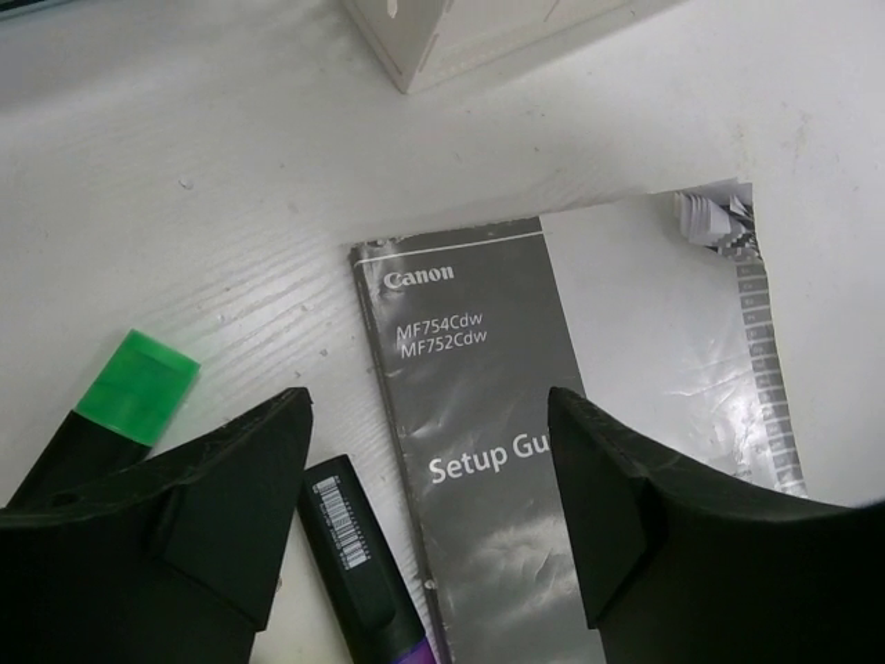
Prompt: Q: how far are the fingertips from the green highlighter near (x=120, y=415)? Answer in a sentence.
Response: The green highlighter near (x=120, y=415) is 104mm away.

